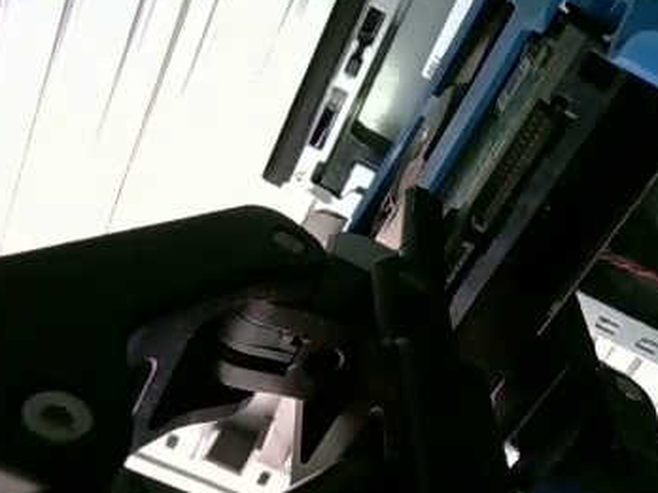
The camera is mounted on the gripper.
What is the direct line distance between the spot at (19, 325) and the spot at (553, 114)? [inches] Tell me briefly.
approx 3 in
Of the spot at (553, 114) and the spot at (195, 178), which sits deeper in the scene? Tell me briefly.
Farther: the spot at (195, 178)
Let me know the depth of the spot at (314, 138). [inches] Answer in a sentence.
Its depth is about 12 in.
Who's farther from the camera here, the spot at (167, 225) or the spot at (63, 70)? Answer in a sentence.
My answer is the spot at (63, 70).
